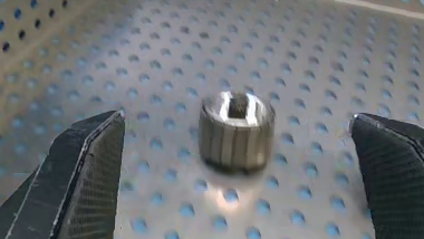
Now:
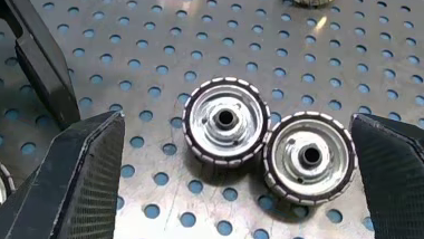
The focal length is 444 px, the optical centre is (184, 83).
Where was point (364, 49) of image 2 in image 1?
out of view
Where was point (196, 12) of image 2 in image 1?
[244, 217]
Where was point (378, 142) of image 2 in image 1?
on the gripper
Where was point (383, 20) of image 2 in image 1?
out of view
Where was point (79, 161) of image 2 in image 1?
on the gripper
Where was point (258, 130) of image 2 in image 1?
out of view
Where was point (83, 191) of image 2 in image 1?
on the gripper
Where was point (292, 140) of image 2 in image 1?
out of view
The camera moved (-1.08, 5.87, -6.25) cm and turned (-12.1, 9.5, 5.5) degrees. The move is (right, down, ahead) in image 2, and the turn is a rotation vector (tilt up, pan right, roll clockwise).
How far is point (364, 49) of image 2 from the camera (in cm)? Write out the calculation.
Match in image 1: out of view, so can't triangulate
Depth ≈ 25.9 cm
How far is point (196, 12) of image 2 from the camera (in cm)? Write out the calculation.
Match in image 1: (244, 217)
Lens distortion: small
Corrected for the turn = (244, 217) rotated by (12.1, -9.5, -5.5) degrees = (177, 116)
Disparity in y = 116 - 12 = 104 px
Pixels from centre = 116 - 83 = 33 px
Depth = (focal length * move down - pixels from centre * move ahead) / disparity = (444 * 5.87 - 33 * (-6.25)) / 104 = (2606.28 - (-206.25)) / 104 = 2812.53 / 104 = 27.0 cm
